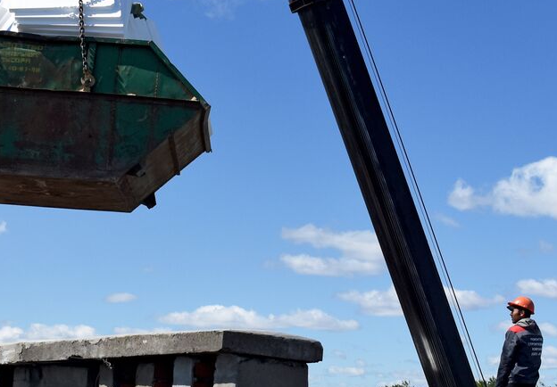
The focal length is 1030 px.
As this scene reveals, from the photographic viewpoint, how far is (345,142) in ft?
36.5

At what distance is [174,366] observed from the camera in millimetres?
4180

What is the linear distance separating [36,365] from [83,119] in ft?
7.27

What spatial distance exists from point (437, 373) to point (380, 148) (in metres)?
2.54

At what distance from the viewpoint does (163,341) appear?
4164 mm

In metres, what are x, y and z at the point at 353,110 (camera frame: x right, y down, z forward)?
(0.80, -0.90, 11.04)

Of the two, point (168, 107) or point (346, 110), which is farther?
point (346, 110)

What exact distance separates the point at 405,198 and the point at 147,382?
7.09 meters

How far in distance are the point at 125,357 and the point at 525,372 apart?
6.62 metres

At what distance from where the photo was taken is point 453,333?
11317 mm

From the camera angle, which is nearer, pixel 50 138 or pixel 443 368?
pixel 50 138

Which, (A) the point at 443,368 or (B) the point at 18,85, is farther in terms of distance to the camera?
(A) the point at 443,368

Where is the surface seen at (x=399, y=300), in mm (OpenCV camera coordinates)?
(1317, 1161, 11268)

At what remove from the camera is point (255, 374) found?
13.0 ft

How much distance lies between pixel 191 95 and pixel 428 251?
4.88m

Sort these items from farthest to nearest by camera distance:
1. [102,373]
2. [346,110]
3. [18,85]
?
[346,110]
[18,85]
[102,373]

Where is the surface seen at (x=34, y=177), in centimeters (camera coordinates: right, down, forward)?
(-164, -11, 686)

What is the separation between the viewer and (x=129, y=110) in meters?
6.85

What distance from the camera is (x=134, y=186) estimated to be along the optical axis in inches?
281

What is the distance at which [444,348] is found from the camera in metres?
11.2

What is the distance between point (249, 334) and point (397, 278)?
24.0ft

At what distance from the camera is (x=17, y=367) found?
206 inches

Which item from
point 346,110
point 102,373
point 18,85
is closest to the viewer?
point 102,373
